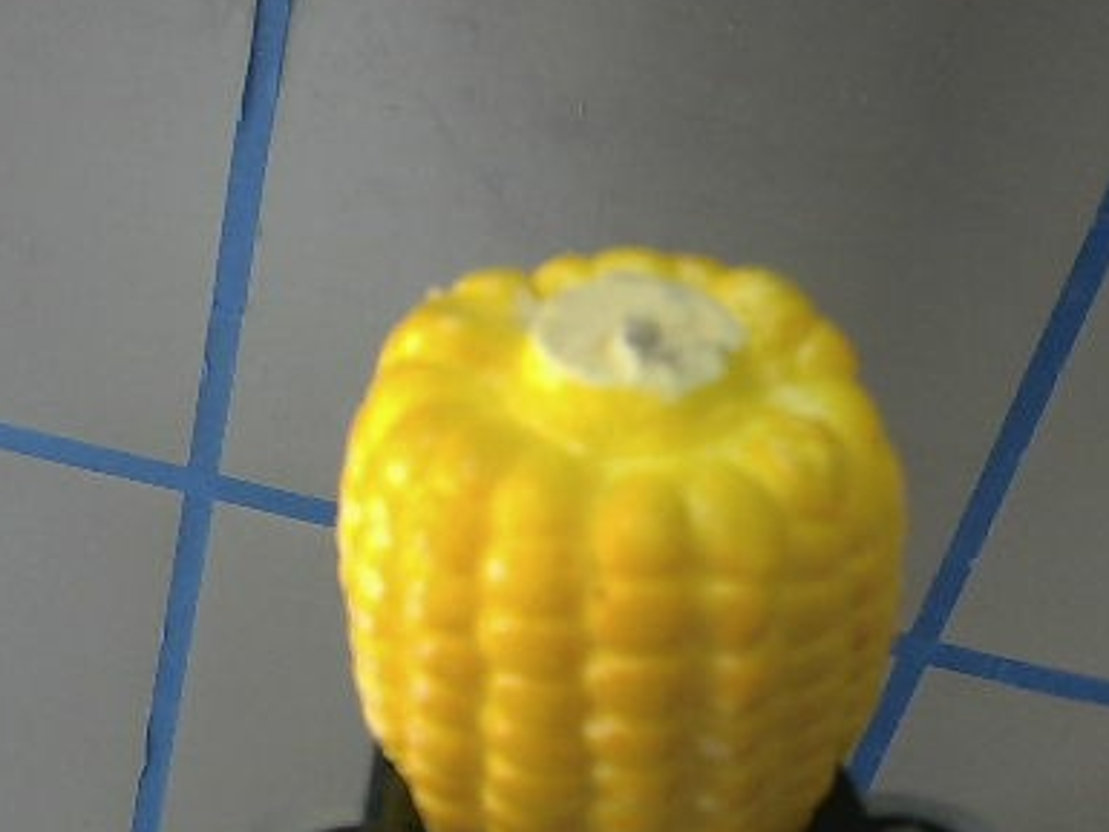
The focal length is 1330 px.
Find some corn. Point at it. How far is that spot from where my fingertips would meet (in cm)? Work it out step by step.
Where the fingertips would meet: at (586, 741), depth ≈ 16.0 cm
Corn: at (626, 496), depth ≈ 9.7 cm
Ahead = object depth - fingertip depth = 9.7 - 16.0 = -6.3 cm
Right of the fingertips ≈ -0.2 cm
Down from the fingertips ≈ -4.1 cm
Straight-line distance = sqrt(ahead^2 + right^2 + down^2) = sqrt((-6.3)^2 + (-0.2)^2 + (-4.1)^2) = 7.5 cm
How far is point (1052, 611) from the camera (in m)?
0.424
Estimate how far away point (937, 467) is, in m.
0.407
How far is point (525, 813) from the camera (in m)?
0.107
